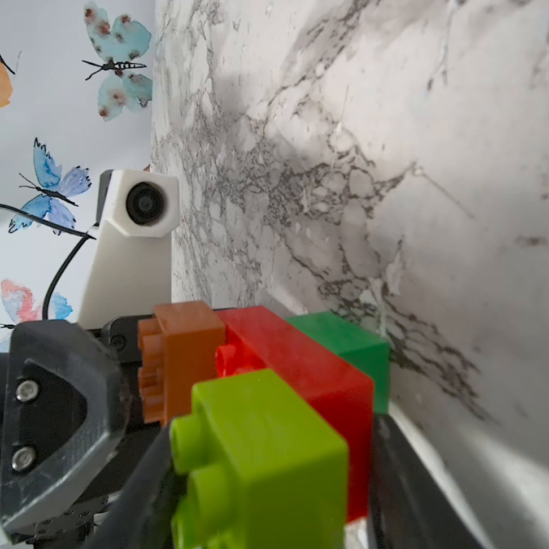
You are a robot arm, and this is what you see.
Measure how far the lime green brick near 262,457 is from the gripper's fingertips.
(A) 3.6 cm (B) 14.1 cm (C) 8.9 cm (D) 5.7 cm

A

